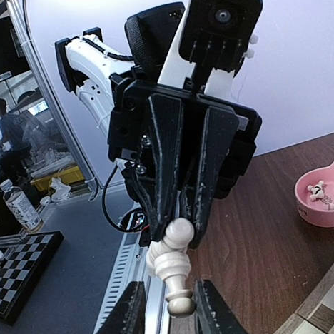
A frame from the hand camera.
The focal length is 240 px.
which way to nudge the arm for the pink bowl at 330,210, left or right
Right, judging by the image.
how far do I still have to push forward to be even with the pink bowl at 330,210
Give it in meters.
0.199 meters ahead.
